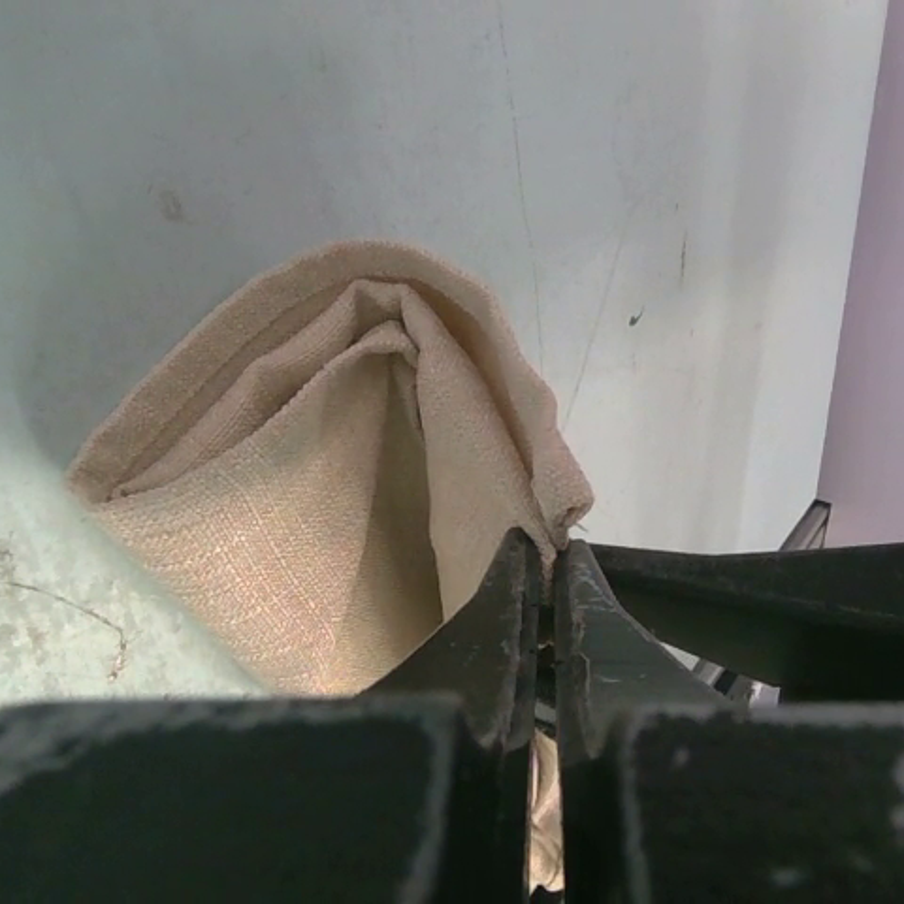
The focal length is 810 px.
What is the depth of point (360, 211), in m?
0.188
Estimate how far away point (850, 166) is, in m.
0.559
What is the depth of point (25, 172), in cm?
12.6
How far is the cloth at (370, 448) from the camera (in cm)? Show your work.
Physical size ≈ 8.6 cm
Endpoints: (201, 618), (504, 316)
Apparent size = √((504 - 201)² + (618 - 316)²) = 428 px
Distance from the camera = focal length · physical size / apparent size = 810 · 8.6 / 428 = 16.3 cm
